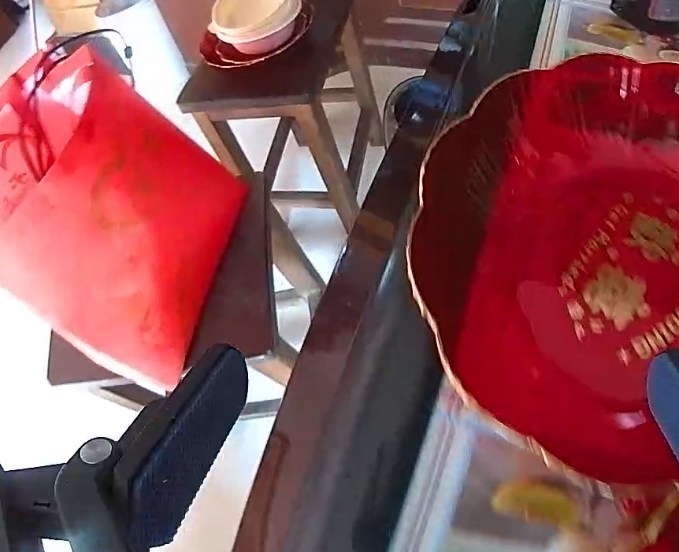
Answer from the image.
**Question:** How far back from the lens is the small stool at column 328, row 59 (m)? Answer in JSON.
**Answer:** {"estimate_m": 0.720}

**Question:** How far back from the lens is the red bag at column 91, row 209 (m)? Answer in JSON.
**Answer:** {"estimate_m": 0.334}

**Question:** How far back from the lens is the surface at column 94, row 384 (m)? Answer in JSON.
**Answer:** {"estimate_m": 0.570}

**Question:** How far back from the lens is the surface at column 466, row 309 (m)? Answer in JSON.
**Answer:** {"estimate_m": 0.205}

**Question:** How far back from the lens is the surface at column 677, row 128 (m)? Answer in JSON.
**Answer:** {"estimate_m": 0.189}

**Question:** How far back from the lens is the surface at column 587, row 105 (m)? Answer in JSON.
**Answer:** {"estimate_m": 0.206}

